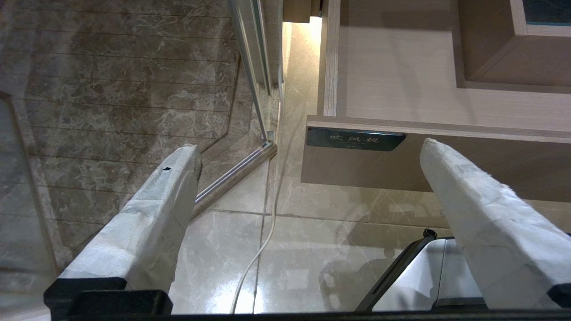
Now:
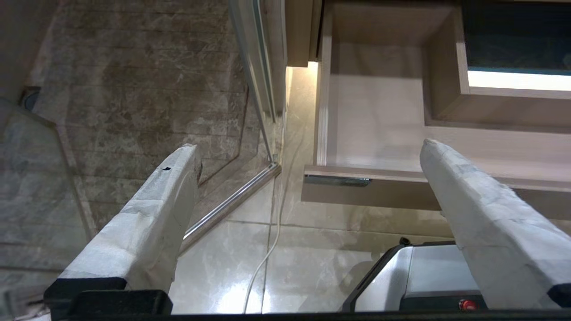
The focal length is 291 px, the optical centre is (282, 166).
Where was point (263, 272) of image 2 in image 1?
[255, 271]
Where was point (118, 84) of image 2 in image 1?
[89, 53]
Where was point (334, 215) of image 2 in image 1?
[339, 203]
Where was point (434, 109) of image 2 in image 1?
[468, 67]
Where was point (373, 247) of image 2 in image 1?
[386, 242]
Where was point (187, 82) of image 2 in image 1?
[168, 50]
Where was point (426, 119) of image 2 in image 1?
[459, 80]
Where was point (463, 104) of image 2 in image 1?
[511, 54]
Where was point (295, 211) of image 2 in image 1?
[293, 199]
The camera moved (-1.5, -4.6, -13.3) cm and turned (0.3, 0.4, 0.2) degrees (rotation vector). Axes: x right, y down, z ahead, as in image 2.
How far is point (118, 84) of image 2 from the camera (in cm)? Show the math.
Same point in image 1: (89, 53)
Lens distortion: small
Corrected for the turn = (89, 53) rotated by (-0.3, -0.4, -0.2) degrees = (86, 55)
Parallax in x = 86 − 118 = -32 px
Pixels from centre = 86 − 282 = -196 px
Depth = (focal length × move right − pixels from centre × move ahead) ÷ parallax = (291 × (-1.5) − (-196) × (-13.3)) ÷ (-32) = (-436.5 − 2606.8) ÷ (-32) = -3043.3 ÷ (-32) = 95.1 cm
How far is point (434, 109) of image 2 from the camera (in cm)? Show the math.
Same point in image 1: (468, 67)
Lens distortion: small
Corrected for the turn = (468, 67) rotated by (-0.3, -0.4, -0.2) degrees = (464, 68)
Parallax in y = 68 − 109 = -41 px
Pixels from centre = 68 − 166 = -98 px
Depth = (focal length × move down − pixels from centre × move ahead) ÷ parallax = (291 × (-4.6) − (-98) × (-13.3)) ÷ (-41) = (-1338.6 − 1303.4) ÷ (-41) = -2642 ÷ (-41) = 64.4 cm
